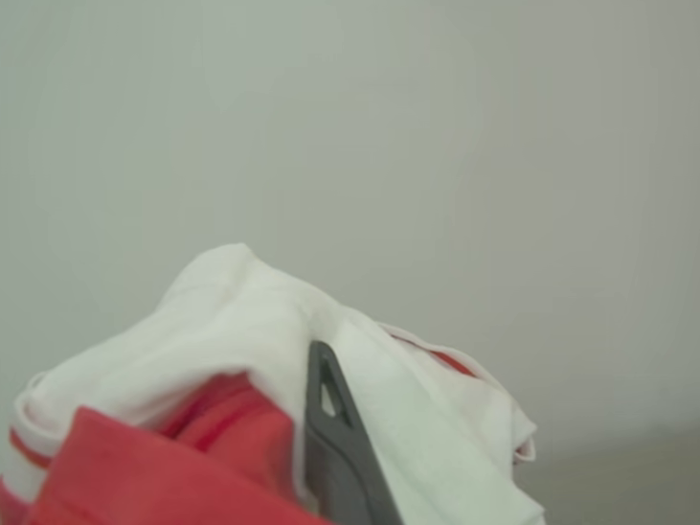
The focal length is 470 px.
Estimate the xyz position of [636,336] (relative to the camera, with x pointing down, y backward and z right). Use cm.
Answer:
(11.5, -74.2, 43.8)

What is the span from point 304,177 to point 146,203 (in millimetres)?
192

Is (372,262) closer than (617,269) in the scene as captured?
Yes

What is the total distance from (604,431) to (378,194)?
1.717 ft

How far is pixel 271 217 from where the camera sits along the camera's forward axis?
58.7 cm

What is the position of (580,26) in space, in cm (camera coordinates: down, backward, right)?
(-31.0, -68.2, 30.2)

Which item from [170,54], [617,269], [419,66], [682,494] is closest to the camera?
[682,494]

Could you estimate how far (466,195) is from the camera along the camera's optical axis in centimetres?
65.6

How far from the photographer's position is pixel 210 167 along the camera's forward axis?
562mm

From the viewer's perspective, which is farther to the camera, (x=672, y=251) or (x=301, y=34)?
(x=672, y=251)

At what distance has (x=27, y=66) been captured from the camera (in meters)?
0.498

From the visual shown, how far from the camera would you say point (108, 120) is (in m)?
0.527

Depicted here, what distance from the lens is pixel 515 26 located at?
2.156 ft

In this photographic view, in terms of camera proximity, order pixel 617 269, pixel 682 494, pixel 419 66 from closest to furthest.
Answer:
pixel 682 494, pixel 419 66, pixel 617 269

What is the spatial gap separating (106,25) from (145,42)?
0.141 feet

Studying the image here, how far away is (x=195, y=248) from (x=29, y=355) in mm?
236

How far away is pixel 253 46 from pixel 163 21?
0.102 m

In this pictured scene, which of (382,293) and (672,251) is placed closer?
(382,293)

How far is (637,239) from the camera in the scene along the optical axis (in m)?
0.730

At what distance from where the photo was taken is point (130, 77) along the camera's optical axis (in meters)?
0.531

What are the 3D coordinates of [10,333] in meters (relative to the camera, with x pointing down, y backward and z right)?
(0.081, -0.501, -0.401)

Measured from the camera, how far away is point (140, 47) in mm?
532

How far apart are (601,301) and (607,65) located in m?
0.326
